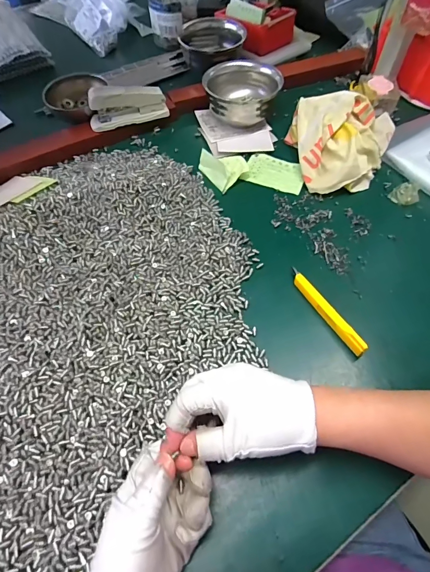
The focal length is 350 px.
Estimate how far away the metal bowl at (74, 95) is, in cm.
59.2
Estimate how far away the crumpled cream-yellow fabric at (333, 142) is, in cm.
50.4
